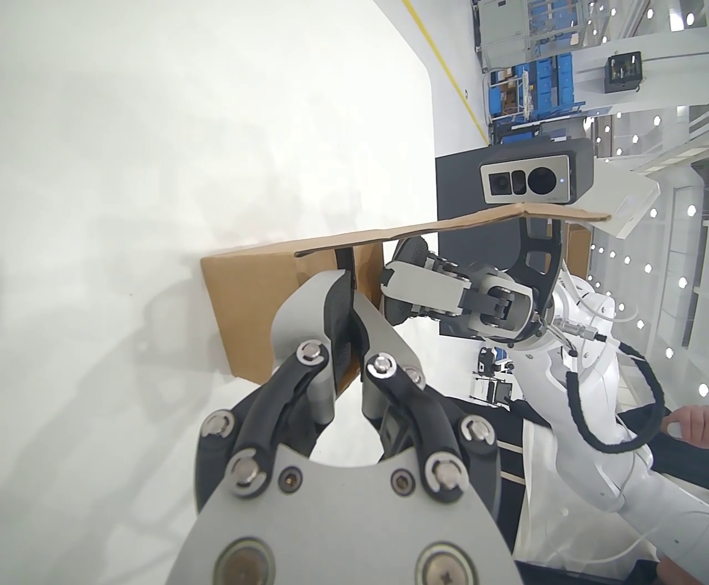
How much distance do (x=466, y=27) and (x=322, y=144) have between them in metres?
5.66

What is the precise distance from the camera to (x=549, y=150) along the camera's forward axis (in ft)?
0.52

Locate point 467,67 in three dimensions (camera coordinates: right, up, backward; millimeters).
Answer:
(1876, 3532, -3862)

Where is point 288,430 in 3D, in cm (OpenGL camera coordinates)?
(-1.6, -3.7, -7.3)

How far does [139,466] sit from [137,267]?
101 mm

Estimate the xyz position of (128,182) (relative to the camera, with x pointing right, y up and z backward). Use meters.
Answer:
(-0.105, 0.055, -0.122)

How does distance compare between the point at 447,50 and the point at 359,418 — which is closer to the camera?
the point at 359,418

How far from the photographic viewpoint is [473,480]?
0.06m

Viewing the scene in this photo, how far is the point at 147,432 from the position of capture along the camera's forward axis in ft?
0.43

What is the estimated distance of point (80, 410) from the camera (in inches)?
4.26

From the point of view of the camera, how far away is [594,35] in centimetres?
407.2

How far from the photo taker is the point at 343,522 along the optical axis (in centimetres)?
5.0

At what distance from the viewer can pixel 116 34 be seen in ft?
0.36

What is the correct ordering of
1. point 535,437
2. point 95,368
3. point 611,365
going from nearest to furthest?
point 95,368 → point 611,365 → point 535,437

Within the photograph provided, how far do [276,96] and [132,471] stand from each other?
9.99 inches

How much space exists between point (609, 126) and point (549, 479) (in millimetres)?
8056

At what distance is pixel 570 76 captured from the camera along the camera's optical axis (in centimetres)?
484.6

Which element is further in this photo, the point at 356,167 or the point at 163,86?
the point at 356,167

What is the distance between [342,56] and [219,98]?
0.17 meters

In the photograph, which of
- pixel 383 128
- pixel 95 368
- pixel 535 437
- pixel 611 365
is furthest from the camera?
pixel 535 437

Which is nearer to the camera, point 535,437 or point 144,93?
point 144,93

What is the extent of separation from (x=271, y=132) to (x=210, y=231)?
9.3 cm

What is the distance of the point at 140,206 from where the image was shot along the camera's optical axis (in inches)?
4.99
